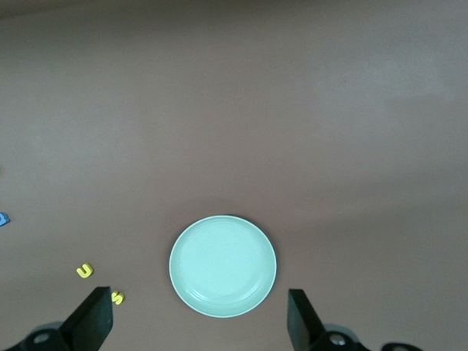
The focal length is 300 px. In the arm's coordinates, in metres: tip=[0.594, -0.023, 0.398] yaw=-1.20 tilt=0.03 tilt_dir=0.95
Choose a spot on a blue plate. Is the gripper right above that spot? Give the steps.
Blue plate: pixel (223, 264)
Where the gripper would land: (218, 199)
Gap right in the picture ≈ 0.009 m
Gap up in the picture ≈ -0.126 m
Picture right, in the arm's axes = (cos(yaw), sin(yaw)) = (cos(-1.20), sin(-1.20)) = (0.362, -0.932)
Picture up, in the arm's axes = (-sin(yaw), cos(yaw)) = (0.932, 0.362)
Move = gap right * picture right + gap up * picture up = 0.009 * (0.362, -0.932) + (-0.126) * (0.932, 0.362) = (-0.114, -0.054) m
Goal = tip + move = (0.594, -0.023) + (-0.114, -0.054) = (0.480, -0.077) m
Length of the move = sqrt((-0.114)^2 + (-0.054)^2) = 0.126 m
Lined up (within 0.02 m)? 0.126 >= 0.02, so no
